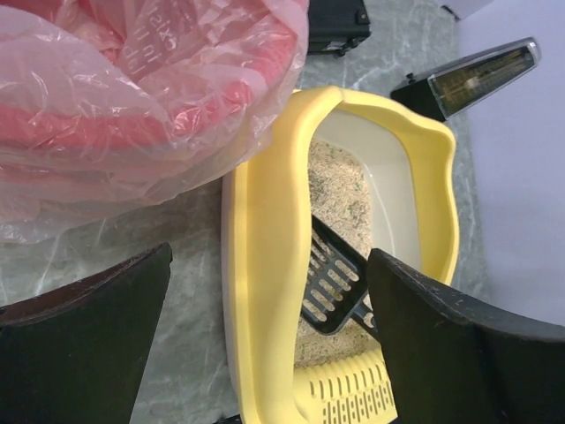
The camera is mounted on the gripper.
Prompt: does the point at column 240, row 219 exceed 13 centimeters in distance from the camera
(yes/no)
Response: yes

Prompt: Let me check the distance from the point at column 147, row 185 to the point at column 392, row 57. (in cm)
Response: 58.5

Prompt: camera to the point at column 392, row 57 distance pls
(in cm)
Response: 62.6

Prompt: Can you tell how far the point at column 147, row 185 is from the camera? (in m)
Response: 0.186

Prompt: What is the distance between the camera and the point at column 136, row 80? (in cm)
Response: 27.4

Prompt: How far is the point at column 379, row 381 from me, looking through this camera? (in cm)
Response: 37.2

